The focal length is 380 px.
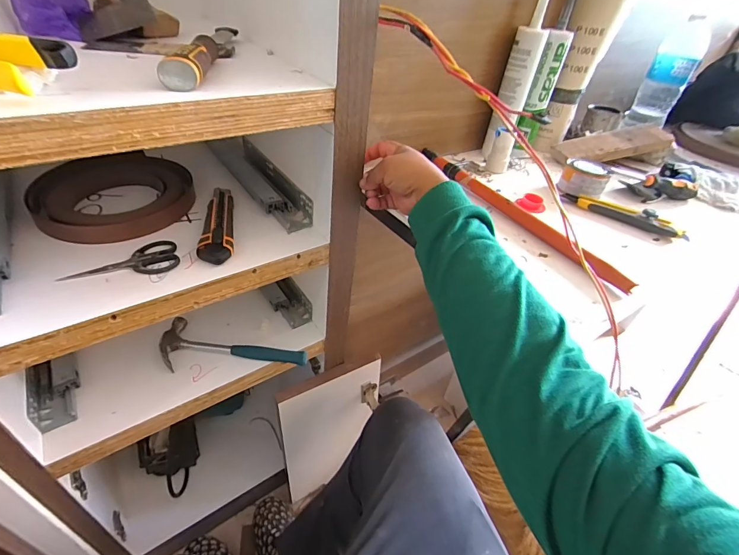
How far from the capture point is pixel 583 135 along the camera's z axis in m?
0.783

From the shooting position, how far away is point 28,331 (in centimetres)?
38.5

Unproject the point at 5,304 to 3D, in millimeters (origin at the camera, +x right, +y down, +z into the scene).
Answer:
(-399, 29, 404)

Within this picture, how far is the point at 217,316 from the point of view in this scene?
2.309ft

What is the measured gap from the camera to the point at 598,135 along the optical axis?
760 millimetres

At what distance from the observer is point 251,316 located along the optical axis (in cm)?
72.1

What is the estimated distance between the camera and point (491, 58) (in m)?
0.645

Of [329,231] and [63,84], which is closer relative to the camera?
[63,84]

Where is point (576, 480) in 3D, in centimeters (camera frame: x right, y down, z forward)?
(12.6, 12.3, 24.0)

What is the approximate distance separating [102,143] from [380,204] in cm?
32.3

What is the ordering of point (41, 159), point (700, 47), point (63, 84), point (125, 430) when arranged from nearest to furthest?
1. point (41, 159)
2. point (63, 84)
3. point (125, 430)
4. point (700, 47)

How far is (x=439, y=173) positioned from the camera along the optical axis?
1.482ft

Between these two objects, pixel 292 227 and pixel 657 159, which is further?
pixel 657 159

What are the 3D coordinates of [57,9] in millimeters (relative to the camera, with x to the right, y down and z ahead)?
(-401, -343, 461)

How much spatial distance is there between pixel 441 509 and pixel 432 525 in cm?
2.5

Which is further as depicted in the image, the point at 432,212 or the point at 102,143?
the point at 432,212

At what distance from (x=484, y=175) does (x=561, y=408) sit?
0.481 meters

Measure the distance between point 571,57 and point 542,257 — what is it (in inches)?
18.49

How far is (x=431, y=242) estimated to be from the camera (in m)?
0.413

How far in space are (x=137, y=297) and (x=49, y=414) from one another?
0.264m

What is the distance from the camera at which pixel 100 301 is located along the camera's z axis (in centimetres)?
43.0

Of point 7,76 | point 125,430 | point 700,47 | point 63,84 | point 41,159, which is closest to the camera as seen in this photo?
point 7,76

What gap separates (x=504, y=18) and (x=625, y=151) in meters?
0.343
